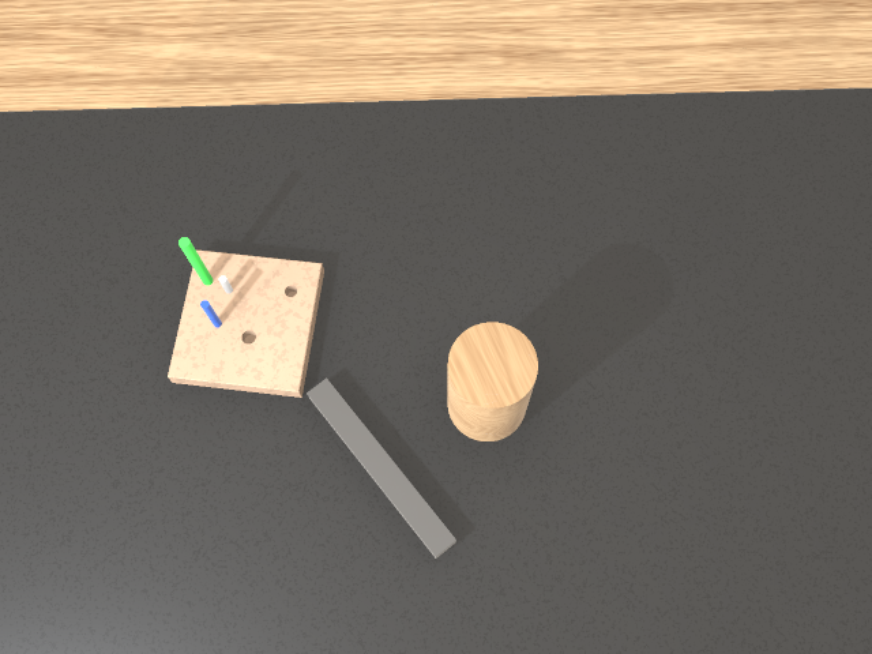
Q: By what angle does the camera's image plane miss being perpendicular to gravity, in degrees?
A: 20
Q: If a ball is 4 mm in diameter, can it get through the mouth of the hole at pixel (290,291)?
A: Yes
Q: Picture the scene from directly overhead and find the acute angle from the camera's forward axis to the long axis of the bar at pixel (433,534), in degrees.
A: 37
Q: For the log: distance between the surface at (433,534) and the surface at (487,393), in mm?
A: 88
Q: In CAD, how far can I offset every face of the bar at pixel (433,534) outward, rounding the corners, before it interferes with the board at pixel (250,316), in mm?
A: 4
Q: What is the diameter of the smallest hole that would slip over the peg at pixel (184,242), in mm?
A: 6
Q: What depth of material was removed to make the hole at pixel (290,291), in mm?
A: 9
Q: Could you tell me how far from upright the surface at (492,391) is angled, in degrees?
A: 90
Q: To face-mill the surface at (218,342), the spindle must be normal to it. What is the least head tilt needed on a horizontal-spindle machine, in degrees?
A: 90
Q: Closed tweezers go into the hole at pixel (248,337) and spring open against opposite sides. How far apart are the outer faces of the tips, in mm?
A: 8
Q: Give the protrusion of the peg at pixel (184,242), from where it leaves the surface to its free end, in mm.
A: 51
